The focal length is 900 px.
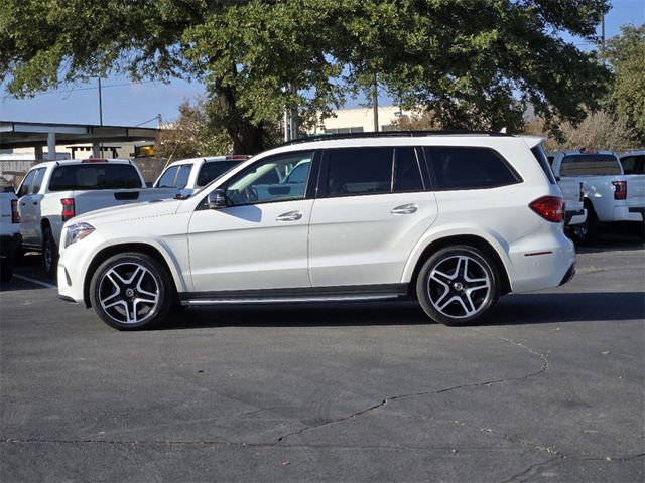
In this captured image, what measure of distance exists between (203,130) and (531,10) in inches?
460

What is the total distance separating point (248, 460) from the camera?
16.8 ft

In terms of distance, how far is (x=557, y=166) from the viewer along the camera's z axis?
19.1m

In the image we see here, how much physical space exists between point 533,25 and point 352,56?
4.75 meters

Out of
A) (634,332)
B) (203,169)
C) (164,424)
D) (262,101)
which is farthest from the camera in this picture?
(262,101)

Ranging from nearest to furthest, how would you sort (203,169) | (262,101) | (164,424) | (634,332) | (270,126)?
(164,424) → (634,332) → (203,169) → (262,101) → (270,126)

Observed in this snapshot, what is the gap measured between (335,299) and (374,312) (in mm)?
1230

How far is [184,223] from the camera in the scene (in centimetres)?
882

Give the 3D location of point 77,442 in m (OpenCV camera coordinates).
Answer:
(-1.50, 1.23, 5.49)

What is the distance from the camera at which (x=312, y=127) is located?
35.5 metres

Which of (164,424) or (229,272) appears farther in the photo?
(229,272)

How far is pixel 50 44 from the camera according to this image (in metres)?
20.7

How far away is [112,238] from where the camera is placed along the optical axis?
8.86 meters

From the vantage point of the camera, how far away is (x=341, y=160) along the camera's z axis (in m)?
8.94

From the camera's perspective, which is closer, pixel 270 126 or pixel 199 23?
pixel 199 23

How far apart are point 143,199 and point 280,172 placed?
5.50 m

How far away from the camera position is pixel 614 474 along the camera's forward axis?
4.87 meters

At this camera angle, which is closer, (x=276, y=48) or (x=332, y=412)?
(x=332, y=412)

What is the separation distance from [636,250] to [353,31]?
679cm

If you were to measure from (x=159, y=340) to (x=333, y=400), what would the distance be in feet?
8.98

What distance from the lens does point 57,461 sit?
5172 millimetres

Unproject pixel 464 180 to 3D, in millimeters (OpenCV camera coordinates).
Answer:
(1401, -603, 8906)

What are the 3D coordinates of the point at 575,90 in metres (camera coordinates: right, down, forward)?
(5.70, -3.41, 20.25)
